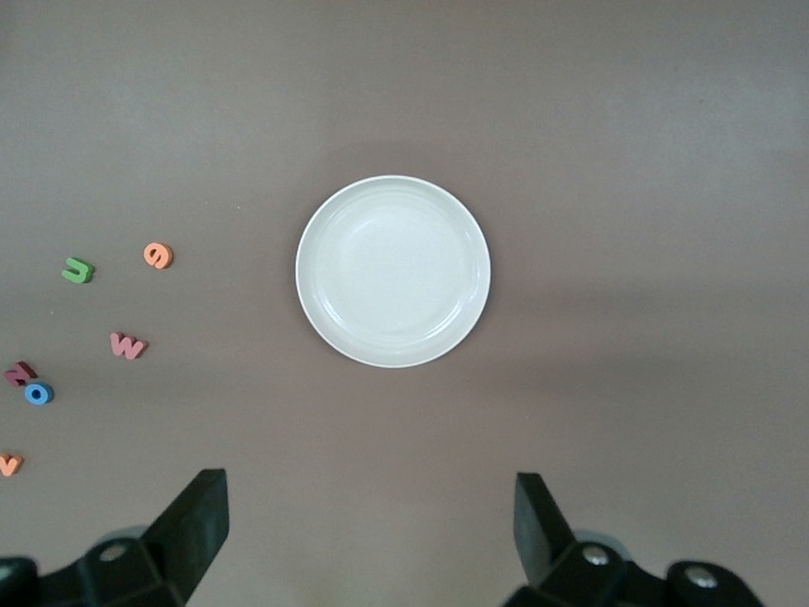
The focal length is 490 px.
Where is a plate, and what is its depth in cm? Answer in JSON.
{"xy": [392, 264], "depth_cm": 51.6}
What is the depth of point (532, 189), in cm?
50.3
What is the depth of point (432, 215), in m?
0.50
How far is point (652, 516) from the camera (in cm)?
58.5
